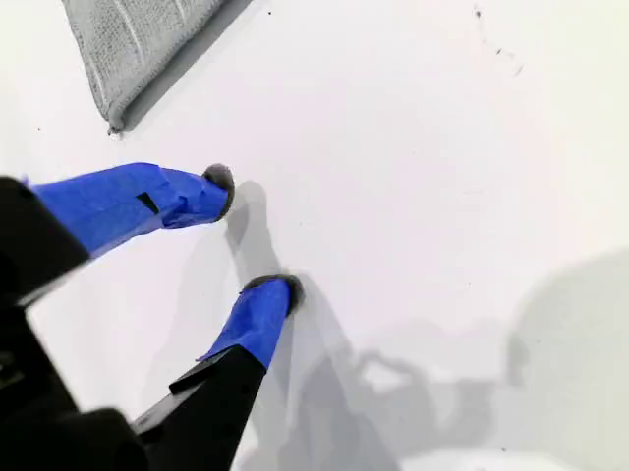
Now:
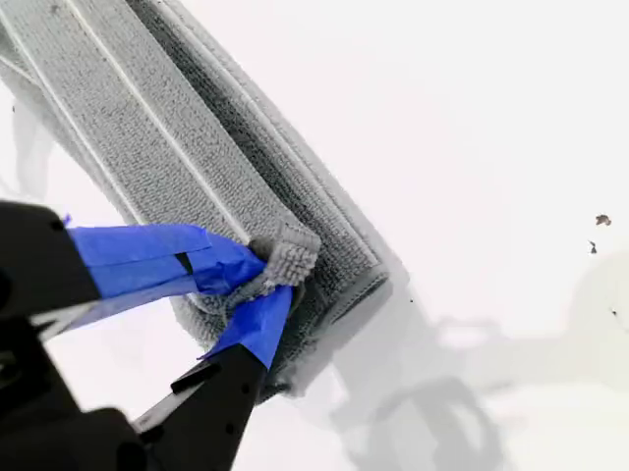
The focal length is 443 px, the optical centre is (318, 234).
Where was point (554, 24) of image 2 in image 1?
out of view
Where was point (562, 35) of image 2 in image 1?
out of view
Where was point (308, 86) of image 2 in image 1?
out of view
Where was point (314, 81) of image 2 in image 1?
out of view
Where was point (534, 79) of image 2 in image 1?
out of view
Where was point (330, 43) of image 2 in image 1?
out of view
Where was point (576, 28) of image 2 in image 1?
out of view
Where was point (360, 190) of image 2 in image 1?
out of view
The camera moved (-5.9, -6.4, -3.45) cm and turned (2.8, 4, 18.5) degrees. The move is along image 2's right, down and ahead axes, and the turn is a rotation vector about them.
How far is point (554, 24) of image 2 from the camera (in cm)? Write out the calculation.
In image 1: out of view, so can't triangulate
Depth by eye ≈ 12.6 cm
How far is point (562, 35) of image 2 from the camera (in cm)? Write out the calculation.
In image 1: out of view, so can't triangulate
Depth by eye ≈ 12.6 cm
